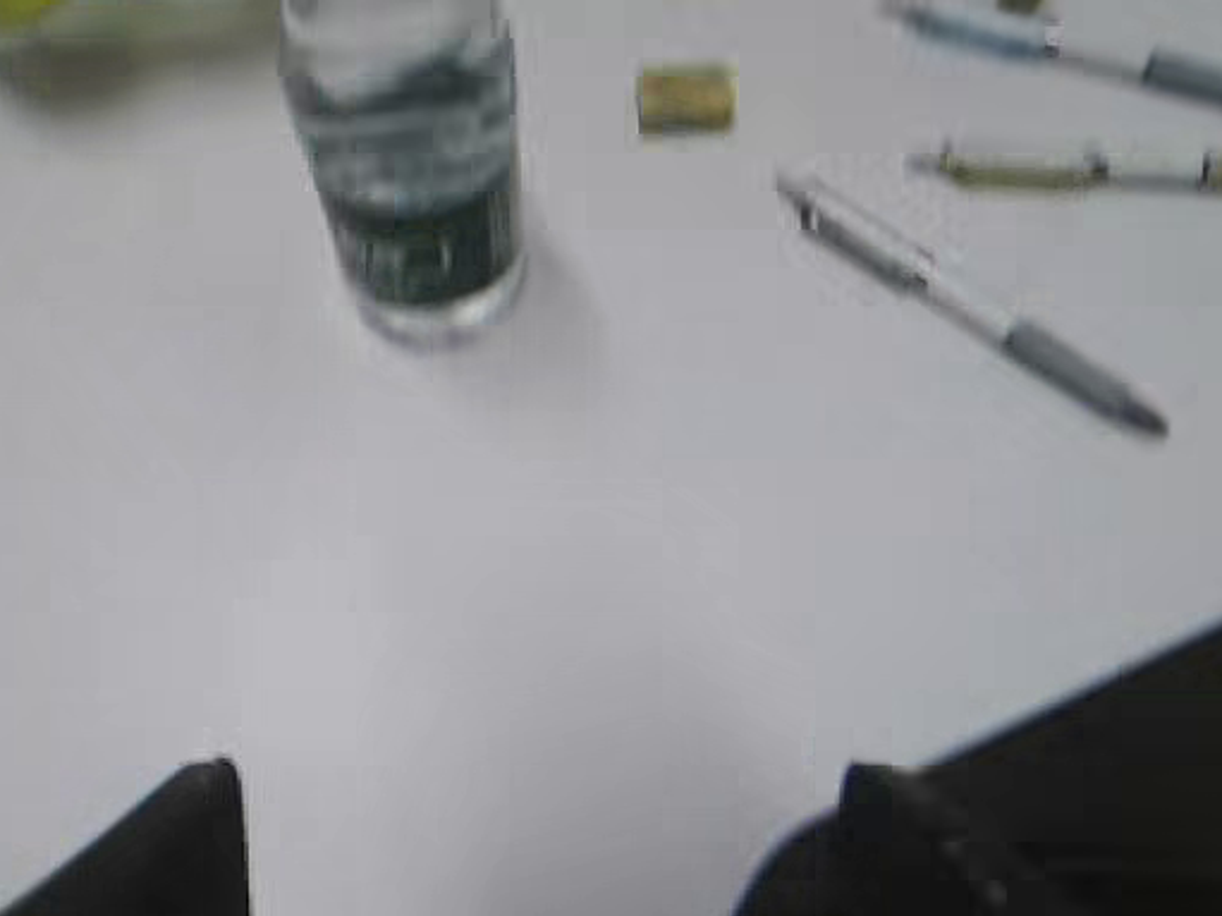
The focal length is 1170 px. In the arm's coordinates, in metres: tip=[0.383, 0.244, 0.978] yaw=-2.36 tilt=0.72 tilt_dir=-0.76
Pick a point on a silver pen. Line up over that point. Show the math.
Silver pen: at (826, 214)
Going straight down, the gripper lands at: (542, 912)
Offset right in the image ≈ 0.097 m
Offset up in the image ≈ 0.228 m
Image right, in the arm's axes = (cos(yaw), sin(yaw)) = (cos(-2.36), sin(-2.36)) = (-0.710, -0.704)
Image up, in the arm's axes = (-sin(yaw), cos(yaw)) = (0.704, -0.710)
Move = offset right · image right + offset up · image up = 0.097 · (-0.710, -0.704) + 0.228 · (0.704, -0.710) = (0.092, -0.230) m
New position = tip + move = (0.383, 0.244) + (0.092, -0.230) = (0.475, 0.014) m
Length of the move = √(0.092² + (-0.230)²) = 0.248 m
Already lined up (within 0.02 m)? 0.248 ≥ 0.02, so no
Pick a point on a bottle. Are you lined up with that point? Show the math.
Bottle: at (400, 84)
Going straight down, the gripper lands at: (542, 912)
Offset right in the image ≈ -0.031 m
Offset up in the image ≈ 0.173 m
Image right, in the arm's axes = (cos(yaw), sin(yaw)) = (cos(-2.36), sin(-2.36)) = (-0.710, -0.704)
Image up, in the arm's axes = (-sin(yaw), cos(yaw)) = (0.704, -0.710)
Move = offset right · image right + offset up · image up = -0.031 · (-0.710, -0.704) + 0.173 · (0.704, -0.710) = (0.144, -0.101) m
New position = tip + move = (0.383, 0.244) + (0.144, -0.101) = (0.527, 0.143) m
Length of the move = √(0.144² + (-0.101)²) = 0.176 m
Lined up (within 0.02 m)? 0.176 ≥ 0.02, so no
